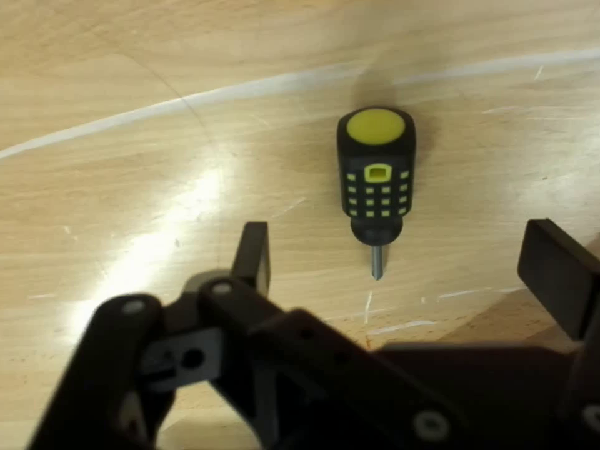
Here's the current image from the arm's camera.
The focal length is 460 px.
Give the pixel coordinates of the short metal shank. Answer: <376, 261>
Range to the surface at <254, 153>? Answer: 209 mm
